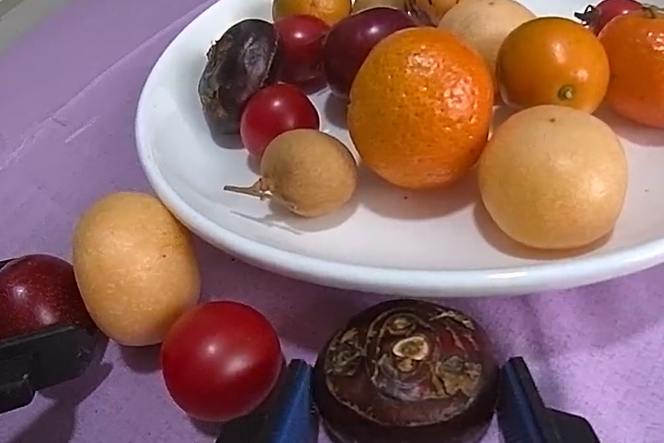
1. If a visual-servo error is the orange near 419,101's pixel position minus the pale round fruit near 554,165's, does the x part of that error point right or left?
left
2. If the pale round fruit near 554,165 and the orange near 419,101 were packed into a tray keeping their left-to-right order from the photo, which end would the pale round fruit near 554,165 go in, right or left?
right
